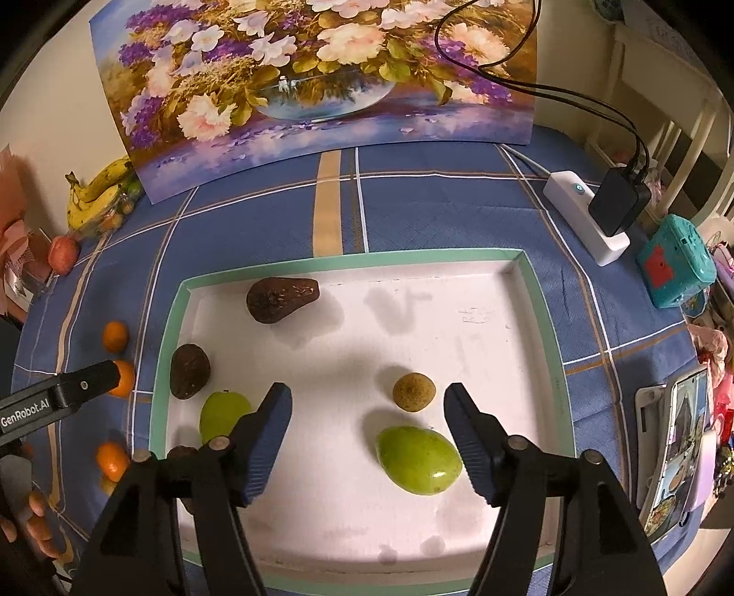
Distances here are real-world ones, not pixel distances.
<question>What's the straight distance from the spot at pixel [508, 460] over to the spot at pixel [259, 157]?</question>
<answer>roughly 0.401 meters</answer>
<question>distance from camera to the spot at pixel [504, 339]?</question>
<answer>roughly 0.193 meters</answer>
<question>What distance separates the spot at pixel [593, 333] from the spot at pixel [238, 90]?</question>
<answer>roughly 0.461 meters</answer>
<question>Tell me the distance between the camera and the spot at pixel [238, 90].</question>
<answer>roughly 0.235 meters</answer>
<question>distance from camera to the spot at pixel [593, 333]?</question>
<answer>roughly 0.184 meters</answer>
